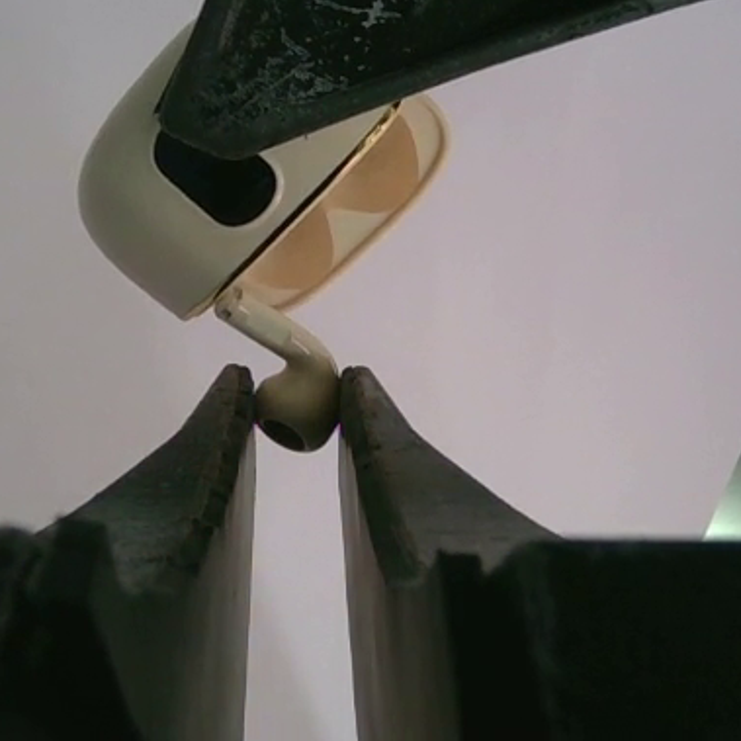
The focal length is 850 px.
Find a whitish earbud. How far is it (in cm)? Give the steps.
Location: (292, 388)
Opposite edges: (261, 301), (318, 449)
Apparent size = √((318 - 261)² + (449 - 301)²) = 159 px
Actual size ≈ 2.6 cm
Depth = focal length · actual size / apparent size = 850 · 2.6 / 159 = 13.9 cm
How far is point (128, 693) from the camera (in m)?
0.053
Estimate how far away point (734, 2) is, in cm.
88.2
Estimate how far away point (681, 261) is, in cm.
86.9
